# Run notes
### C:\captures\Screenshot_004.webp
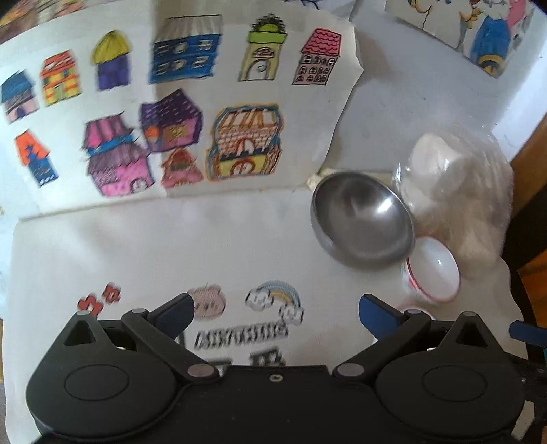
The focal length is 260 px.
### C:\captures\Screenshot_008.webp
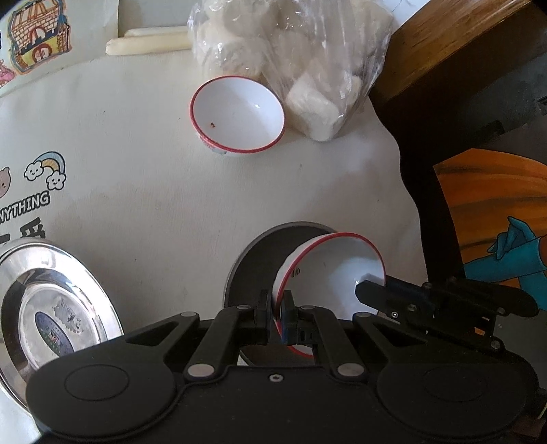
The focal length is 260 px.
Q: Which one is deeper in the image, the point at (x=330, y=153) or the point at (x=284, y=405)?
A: The point at (x=330, y=153).
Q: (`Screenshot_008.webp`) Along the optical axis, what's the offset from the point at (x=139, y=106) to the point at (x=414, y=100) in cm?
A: About 11.0 cm.
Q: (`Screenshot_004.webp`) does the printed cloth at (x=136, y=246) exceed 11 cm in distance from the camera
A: Yes.
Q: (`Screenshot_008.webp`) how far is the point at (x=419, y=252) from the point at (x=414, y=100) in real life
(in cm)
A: About 23.7 cm.
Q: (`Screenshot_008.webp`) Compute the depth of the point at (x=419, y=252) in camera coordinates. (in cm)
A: About 31.3 cm.
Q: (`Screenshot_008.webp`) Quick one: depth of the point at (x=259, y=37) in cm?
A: About 17.9 cm.
